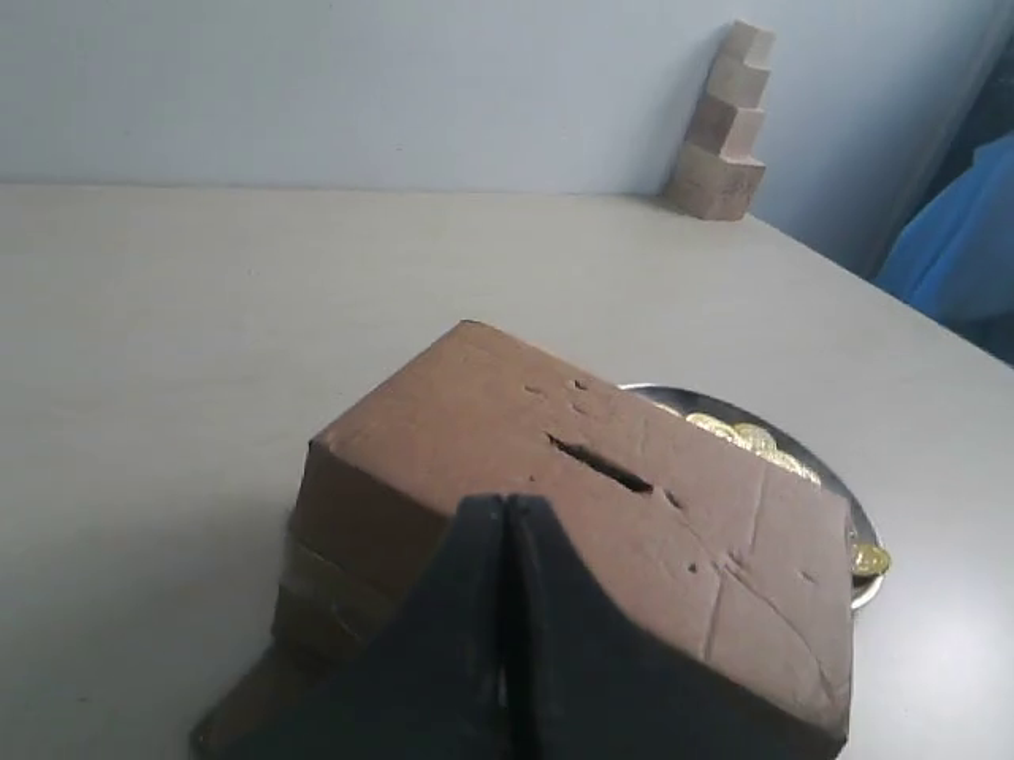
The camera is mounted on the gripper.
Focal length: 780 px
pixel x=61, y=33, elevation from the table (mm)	110
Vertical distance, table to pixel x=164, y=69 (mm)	93
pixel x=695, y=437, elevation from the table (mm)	105
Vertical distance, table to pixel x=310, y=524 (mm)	78
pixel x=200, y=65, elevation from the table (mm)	100
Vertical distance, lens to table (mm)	275
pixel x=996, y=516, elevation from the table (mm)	0
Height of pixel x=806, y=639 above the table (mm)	105
